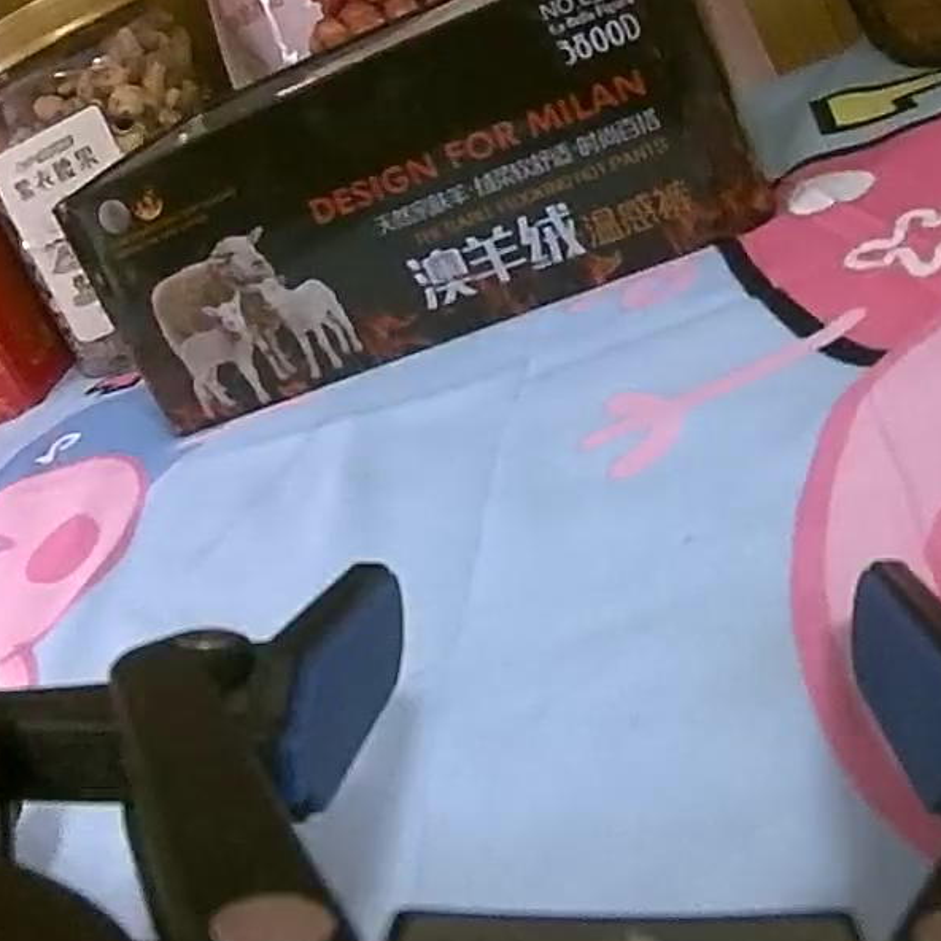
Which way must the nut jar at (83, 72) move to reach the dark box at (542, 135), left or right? right
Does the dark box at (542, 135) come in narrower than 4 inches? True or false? true
